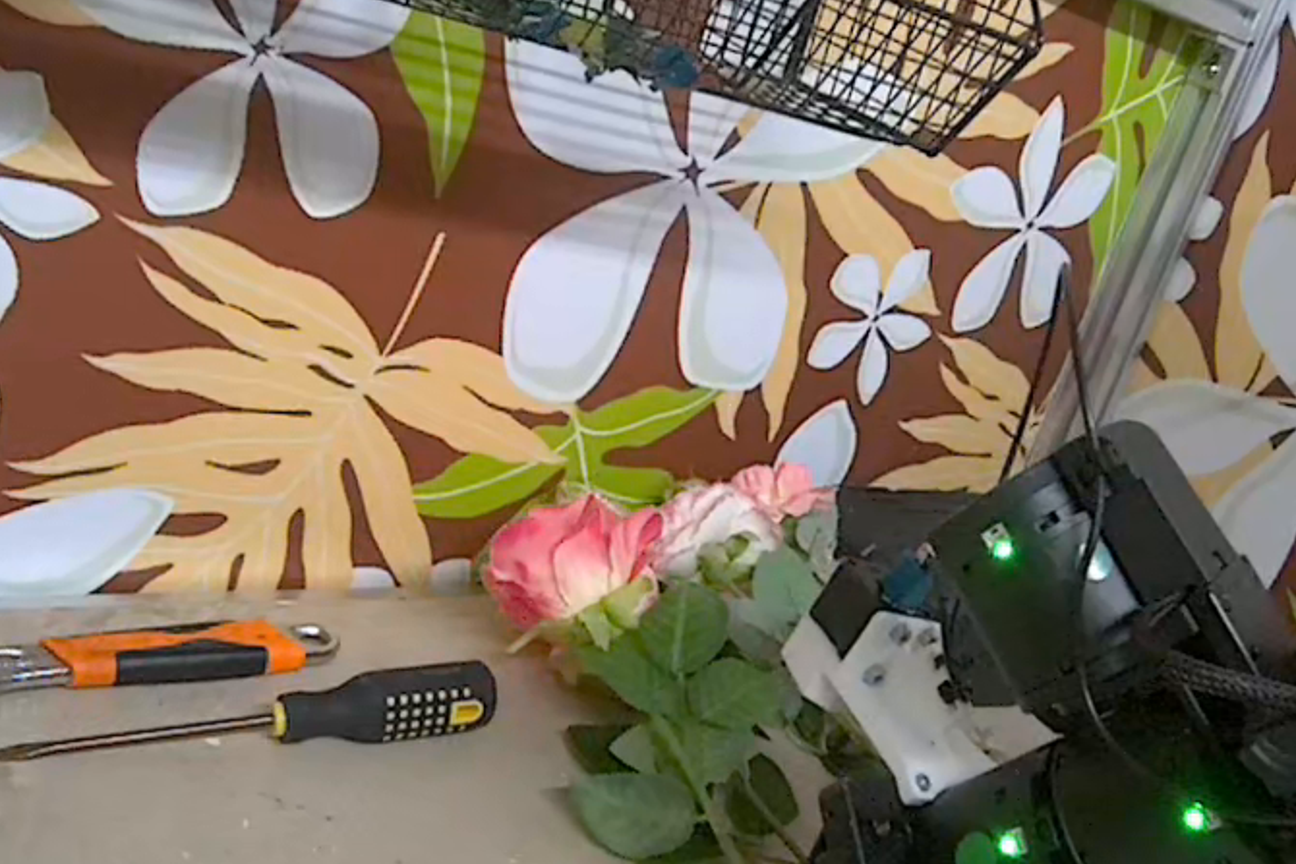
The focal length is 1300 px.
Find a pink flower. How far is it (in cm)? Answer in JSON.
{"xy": [569, 555], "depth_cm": 57.6}
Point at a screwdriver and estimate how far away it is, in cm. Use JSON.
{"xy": [403, 700], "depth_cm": 53.4}
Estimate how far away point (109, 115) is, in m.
0.52
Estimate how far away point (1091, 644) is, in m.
0.35
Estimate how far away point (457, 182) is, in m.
0.61
